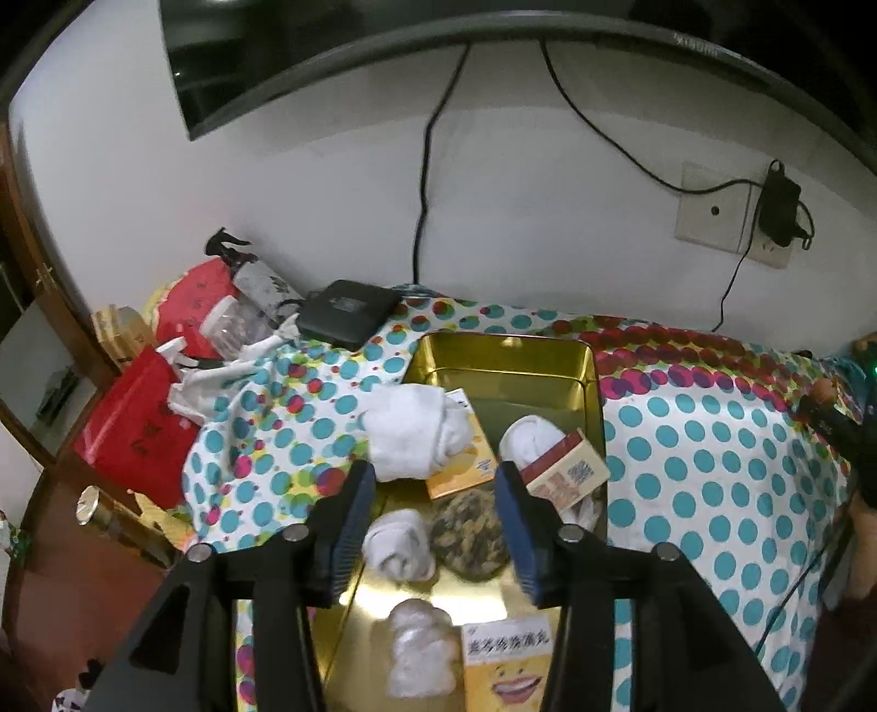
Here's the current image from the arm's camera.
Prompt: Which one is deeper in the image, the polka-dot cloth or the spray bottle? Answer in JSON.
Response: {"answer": "spray bottle"}

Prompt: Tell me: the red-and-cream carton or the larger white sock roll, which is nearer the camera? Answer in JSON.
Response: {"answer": "red-and-cream carton"}

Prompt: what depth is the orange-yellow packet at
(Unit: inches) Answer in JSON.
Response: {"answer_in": 9.0}

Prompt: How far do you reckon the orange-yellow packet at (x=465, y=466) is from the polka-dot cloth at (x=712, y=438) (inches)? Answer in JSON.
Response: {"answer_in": 9.6}

